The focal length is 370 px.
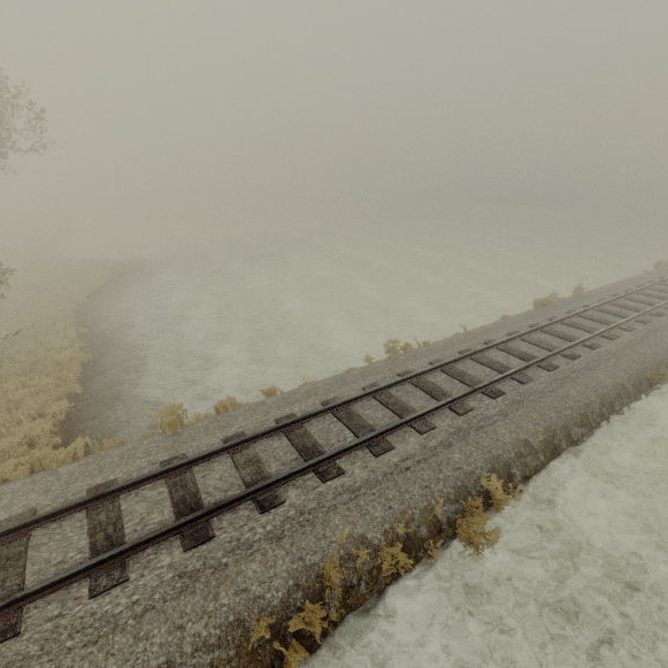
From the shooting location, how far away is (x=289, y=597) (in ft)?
19.7

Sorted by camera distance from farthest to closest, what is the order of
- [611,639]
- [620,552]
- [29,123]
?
[29,123] → [620,552] → [611,639]

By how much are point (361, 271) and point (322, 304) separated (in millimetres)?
7657

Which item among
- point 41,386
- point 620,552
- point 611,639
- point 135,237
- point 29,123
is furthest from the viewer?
point 135,237

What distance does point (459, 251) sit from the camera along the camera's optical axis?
34.3 meters

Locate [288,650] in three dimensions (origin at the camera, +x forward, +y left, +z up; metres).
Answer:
(5.65, 0.70, -4.80)

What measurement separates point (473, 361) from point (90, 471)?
11.3 meters

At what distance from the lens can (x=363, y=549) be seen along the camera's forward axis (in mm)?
6709

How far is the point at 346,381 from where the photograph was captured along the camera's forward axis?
11.7 metres

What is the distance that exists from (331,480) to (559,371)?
8.52 m

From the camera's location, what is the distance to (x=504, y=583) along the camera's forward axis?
6.95 m

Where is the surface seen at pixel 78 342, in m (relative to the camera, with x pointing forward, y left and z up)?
(15.77, 10.95, -0.33)

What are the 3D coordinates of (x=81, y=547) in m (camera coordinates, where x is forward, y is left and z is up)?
(6.52, 4.46, -3.76)

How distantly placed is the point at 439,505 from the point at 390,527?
1.24 m

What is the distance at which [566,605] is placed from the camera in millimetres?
6633

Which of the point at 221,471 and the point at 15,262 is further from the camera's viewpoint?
the point at 15,262

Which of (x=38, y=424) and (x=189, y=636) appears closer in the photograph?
(x=189, y=636)

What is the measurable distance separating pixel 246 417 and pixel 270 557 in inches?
162

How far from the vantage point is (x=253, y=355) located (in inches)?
594

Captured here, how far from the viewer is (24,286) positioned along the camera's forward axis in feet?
72.1

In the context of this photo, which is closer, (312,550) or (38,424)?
(312,550)
